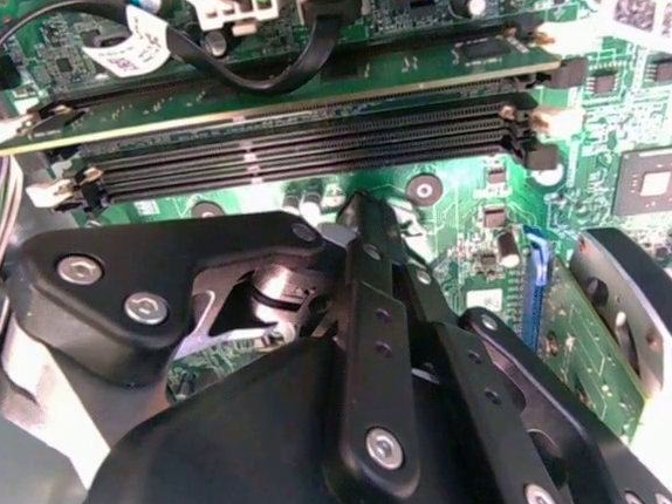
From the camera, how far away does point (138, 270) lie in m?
0.077

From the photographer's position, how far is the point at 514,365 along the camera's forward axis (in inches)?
4.22

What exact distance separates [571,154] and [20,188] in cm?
18.5

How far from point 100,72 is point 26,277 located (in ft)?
0.306

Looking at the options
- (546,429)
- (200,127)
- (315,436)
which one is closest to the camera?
(315,436)

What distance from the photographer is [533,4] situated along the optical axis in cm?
12.1

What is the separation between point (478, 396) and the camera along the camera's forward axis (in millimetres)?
81

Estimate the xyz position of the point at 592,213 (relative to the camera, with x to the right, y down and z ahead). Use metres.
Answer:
(0.087, -0.013, 0.156)

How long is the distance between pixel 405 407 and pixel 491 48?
0.085 metres

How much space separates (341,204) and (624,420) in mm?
101

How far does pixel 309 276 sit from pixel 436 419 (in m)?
0.044

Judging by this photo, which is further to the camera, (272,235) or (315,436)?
(272,235)

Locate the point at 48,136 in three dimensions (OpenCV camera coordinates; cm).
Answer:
(-7.0, -2.8, 11.2)

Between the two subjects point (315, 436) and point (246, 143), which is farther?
point (246, 143)

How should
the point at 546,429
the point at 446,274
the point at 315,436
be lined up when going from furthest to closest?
1. the point at 446,274
2. the point at 546,429
3. the point at 315,436

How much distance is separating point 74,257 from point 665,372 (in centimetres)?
11.9

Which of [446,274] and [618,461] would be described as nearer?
[618,461]

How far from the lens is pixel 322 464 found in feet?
0.211

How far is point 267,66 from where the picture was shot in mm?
132

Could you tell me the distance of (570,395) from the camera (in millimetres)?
103

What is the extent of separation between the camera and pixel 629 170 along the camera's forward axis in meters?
0.145

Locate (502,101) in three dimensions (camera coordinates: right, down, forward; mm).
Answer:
(47, -42, 130)

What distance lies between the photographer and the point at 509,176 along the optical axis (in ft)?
0.492
